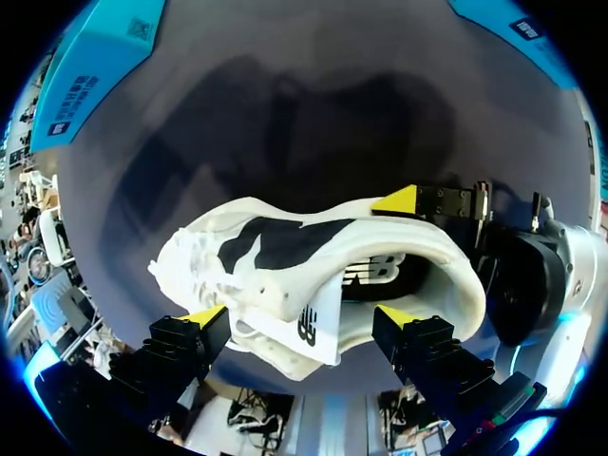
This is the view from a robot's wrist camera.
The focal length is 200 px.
The z-distance from the camera to point (151, 285) is 25.7 cm.
The z-distance from the camera to point (199, 76) is 14.4 cm.
The z-distance from the camera to point (338, 283) is 9.3 cm.
The z-distance from the camera to point (310, 261) is 10.3 cm.
The z-distance from the camera to point (302, 180) is 17.6 cm.
The z-distance from the camera to point (190, 207) is 19.8 cm.
From point (338, 283) to point (190, 207) it is 18.3 cm.
Measured from the camera, point (218, 313) is 9.6 cm away.
